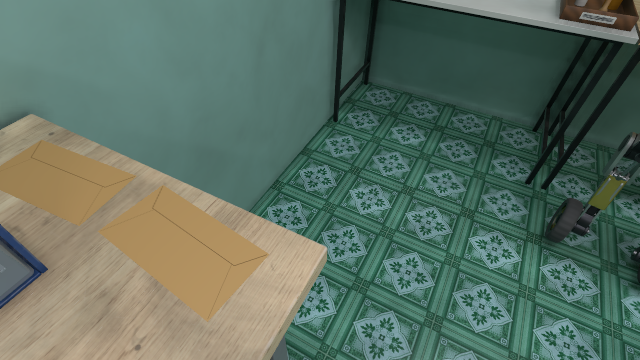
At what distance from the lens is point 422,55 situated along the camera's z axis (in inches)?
87.25

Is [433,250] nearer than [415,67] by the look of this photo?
Yes

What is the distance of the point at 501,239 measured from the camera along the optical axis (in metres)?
1.571

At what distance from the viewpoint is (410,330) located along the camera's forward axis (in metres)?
1.279

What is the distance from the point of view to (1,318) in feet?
1.300

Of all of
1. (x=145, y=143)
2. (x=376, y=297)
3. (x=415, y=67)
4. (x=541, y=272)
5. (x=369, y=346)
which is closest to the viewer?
(x=145, y=143)

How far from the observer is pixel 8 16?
0.599 m

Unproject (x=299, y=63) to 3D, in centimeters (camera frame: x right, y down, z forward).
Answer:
(-9.5, -54.1, 159.7)

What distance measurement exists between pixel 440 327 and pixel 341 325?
0.371 m

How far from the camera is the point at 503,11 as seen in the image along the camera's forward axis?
1.367 m

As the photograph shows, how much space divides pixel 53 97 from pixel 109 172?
0.297m

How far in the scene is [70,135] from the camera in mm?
627

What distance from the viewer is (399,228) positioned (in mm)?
1604

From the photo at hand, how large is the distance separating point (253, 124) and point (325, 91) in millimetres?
704

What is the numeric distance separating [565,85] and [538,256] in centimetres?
106.3

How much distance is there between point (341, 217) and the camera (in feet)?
5.388

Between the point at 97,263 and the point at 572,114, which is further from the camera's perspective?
the point at 572,114

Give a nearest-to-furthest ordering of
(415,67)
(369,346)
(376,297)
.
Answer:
(369,346) < (376,297) < (415,67)

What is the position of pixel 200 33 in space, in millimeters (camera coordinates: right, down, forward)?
(-348, -426, 1001)

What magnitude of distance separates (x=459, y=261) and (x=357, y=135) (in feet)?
3.074

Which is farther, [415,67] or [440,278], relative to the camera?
[415,67]

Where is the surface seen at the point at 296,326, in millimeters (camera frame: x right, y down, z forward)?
(-88, 546, 1282)

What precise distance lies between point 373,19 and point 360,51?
0.213m
